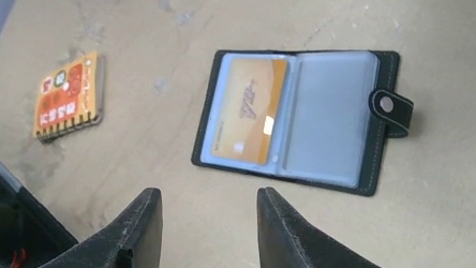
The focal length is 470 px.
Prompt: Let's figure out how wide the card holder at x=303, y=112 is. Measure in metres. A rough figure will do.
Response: around 0.10 metres

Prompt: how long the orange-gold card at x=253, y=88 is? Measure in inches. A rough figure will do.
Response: around 3 inches

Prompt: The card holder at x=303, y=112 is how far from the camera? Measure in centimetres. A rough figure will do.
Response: around 35 centimetres

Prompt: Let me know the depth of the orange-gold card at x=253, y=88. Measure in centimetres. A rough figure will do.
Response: around 38 centimetres

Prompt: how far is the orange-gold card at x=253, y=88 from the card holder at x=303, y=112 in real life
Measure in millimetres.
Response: around 51 millimetres

